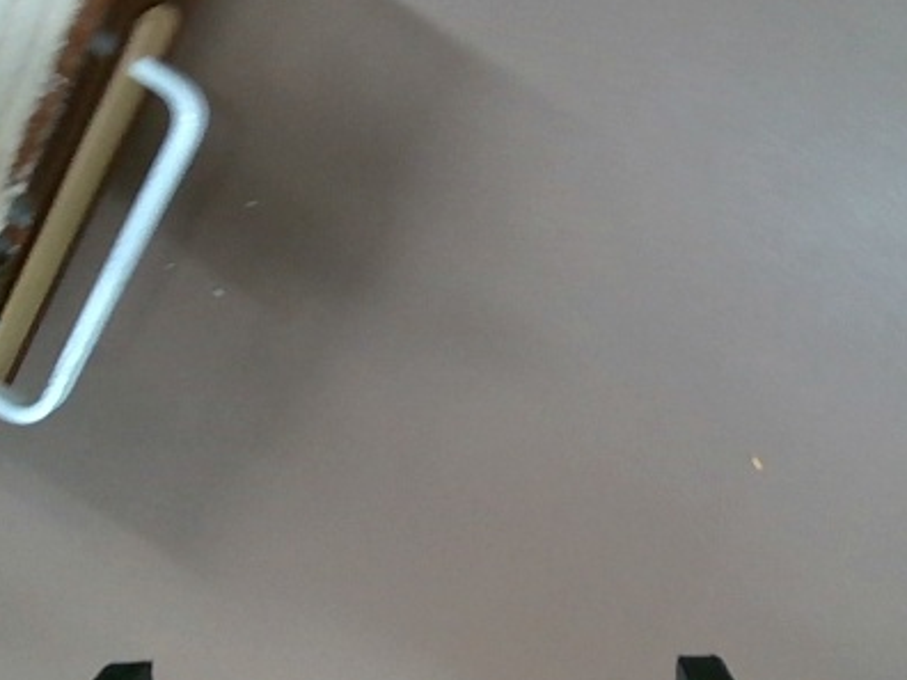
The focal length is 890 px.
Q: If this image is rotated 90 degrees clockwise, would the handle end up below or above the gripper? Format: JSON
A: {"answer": "above"}
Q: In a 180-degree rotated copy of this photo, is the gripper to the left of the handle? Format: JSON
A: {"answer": "yes"}
